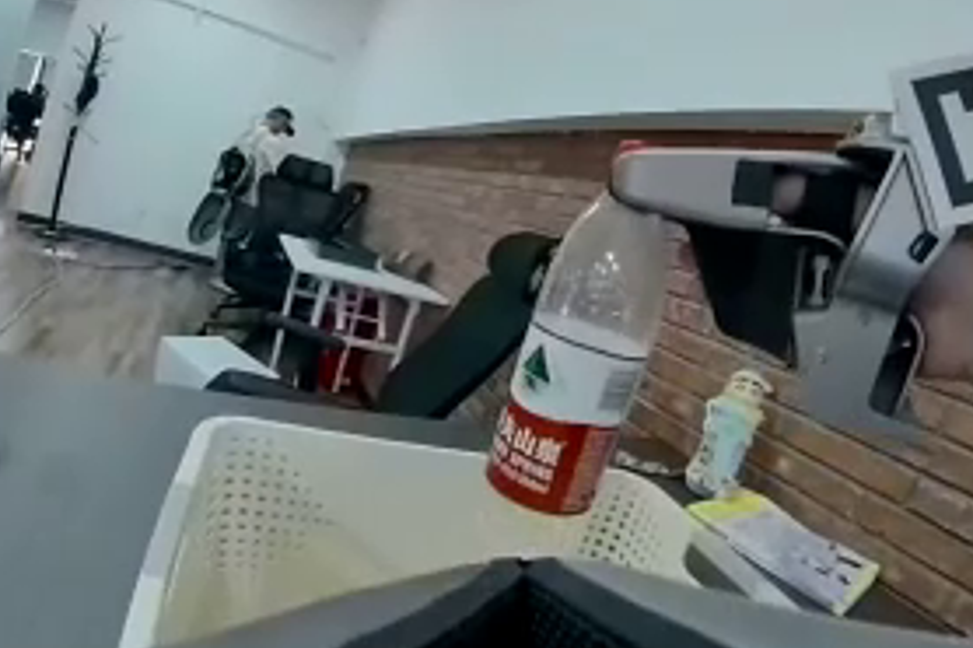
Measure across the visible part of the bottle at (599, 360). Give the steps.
Physical span ~ 5.8 cm
Opposite edges: (528, 337), (641, 375)
Apparent span = sqrt((641 - 528)**2 + (375 - 337)**2) = 119 px
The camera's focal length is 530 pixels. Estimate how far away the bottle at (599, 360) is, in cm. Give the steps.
Distance from the camera = focal length * physical span / apparent span = 530 * 5.8 / 119 = 25.8 cm
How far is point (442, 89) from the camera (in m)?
2.31
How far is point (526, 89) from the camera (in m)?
1.63
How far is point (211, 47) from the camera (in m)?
3.84
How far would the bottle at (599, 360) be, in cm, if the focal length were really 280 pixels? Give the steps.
Distance from the camera = focal length * physical span / apparent span = 280 * 5.8 / 119 = 13.6 cm
